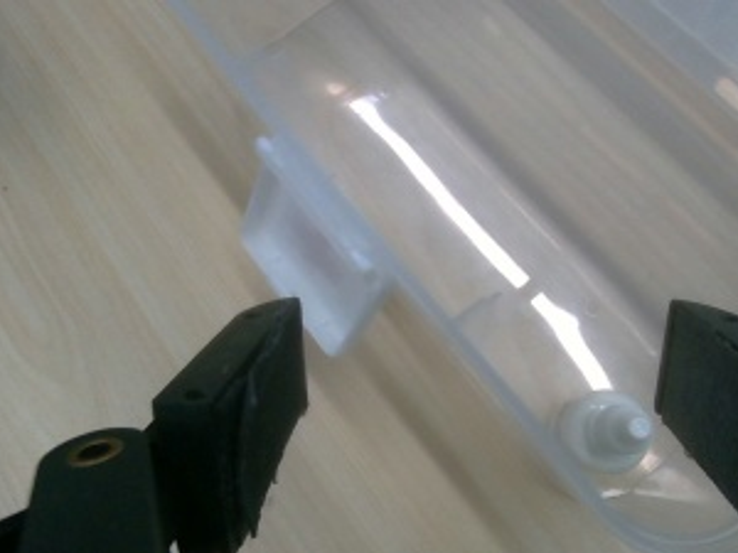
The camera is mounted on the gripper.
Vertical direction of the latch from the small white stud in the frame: up
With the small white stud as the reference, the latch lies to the left in the picture.
